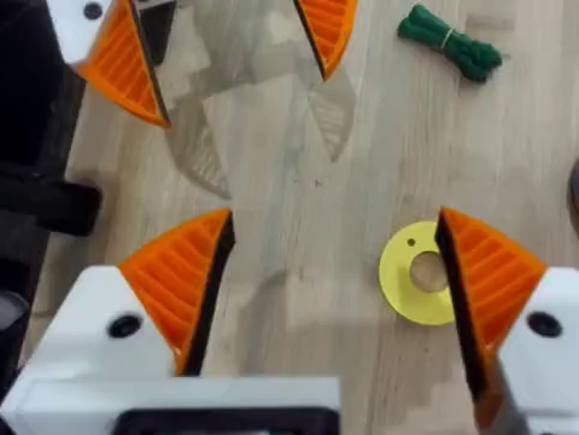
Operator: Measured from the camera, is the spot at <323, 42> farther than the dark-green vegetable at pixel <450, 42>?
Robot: no
